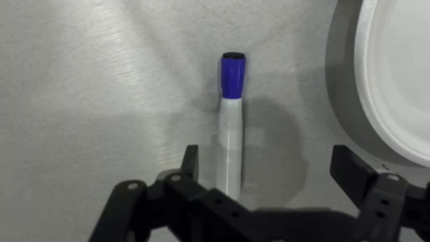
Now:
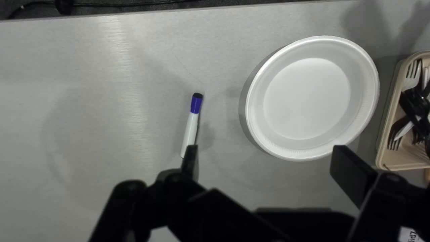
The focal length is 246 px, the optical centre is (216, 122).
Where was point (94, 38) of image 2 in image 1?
out of view
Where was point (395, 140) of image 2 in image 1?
out of view
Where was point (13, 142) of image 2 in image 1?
out of view
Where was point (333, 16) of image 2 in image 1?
out of view
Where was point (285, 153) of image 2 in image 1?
out of view
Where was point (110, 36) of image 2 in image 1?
out of view
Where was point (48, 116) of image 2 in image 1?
out of view
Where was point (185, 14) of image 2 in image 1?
out of view
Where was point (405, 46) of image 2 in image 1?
out of view
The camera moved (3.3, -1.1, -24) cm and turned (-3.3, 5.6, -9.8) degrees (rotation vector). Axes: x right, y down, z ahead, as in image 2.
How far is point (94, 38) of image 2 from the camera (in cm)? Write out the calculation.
In image 1: out of view, so can't triangulate
Depth by eye ≈ 37.7 cm
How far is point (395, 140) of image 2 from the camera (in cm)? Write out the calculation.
In image 1: out of view, so can't triangulate
Depth by eye ≈ 46.4 cm
